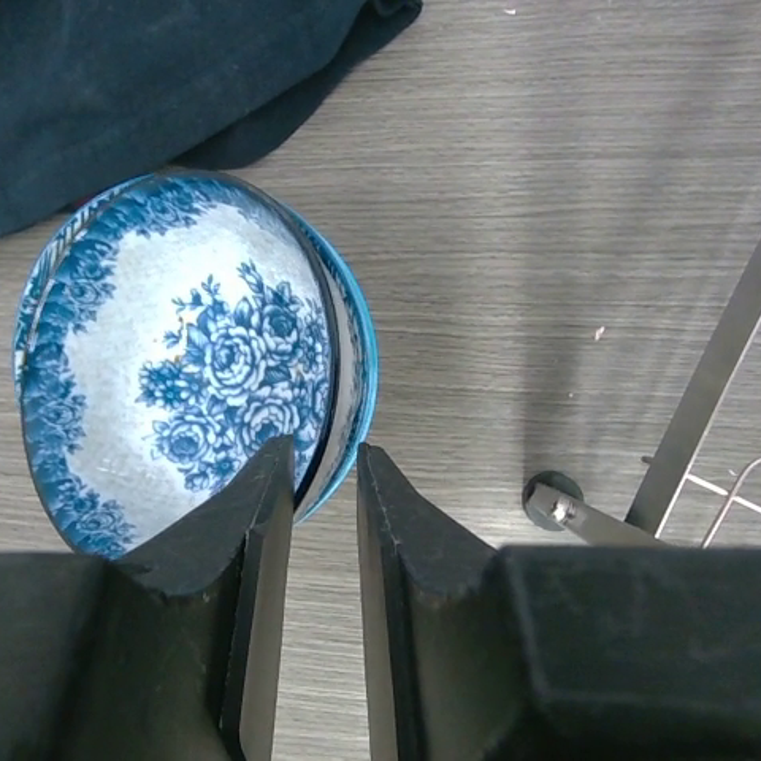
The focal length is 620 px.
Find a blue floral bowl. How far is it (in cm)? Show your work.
Position in the image: (189, 357)
Edges: (16, 389), (371, 320)
Apparent span = sqrt((371 - 16)^2 + (389 - 320)^2) = 362 px
True span: about 11.9 cm
Depth = focal length * true span / apparent span = 620 * 11.9 / 362 = 20.4 cm
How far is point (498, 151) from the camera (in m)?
0.265
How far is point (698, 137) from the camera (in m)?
0.253
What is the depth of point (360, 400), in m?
0.194
